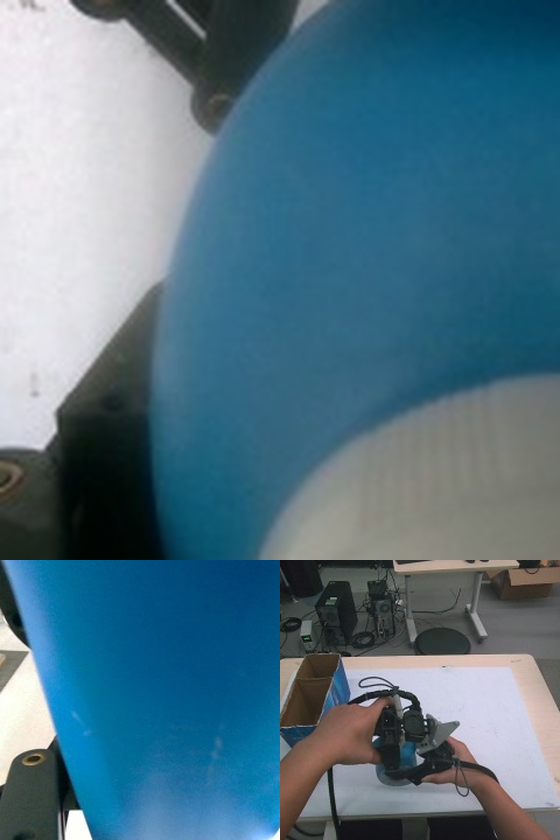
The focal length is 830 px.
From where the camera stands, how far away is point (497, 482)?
0.058 m

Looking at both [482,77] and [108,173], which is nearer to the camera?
[482,77]

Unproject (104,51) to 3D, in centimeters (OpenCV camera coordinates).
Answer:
(-5.7, -7.5, 28.3)

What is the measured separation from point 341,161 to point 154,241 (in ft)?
0.752

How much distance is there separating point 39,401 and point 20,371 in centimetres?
1.4

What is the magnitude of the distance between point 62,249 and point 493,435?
0.267 metres

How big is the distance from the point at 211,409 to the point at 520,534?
4.0 centimetres

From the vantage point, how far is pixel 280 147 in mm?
84

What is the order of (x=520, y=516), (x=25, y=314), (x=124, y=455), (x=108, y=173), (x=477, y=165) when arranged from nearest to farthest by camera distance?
1. (x=520, y=516)
2. (x=477, y=165)
3. (x=124, y=455)
4. (x=108, y=173)
5. (x=25, y=314)

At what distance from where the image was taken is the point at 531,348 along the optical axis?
71 mm

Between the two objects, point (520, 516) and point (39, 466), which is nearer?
point (520, 516)

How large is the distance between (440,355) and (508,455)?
0.047ft

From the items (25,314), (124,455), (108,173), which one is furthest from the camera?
(25,314)

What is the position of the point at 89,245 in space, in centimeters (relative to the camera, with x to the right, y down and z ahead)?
(-6.7, -1.2, 30.9)

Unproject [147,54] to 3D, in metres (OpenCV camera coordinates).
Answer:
(-0.043, -0.074, 0.280)

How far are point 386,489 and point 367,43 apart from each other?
45 millimetres

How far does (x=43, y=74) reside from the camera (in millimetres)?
290

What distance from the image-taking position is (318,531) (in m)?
0.062

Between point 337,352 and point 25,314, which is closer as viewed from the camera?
point 337,352

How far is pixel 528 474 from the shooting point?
5.8 centimetres

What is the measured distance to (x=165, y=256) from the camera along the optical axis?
0.999 feet

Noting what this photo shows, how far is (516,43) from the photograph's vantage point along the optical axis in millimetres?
78

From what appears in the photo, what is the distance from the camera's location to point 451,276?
74mm
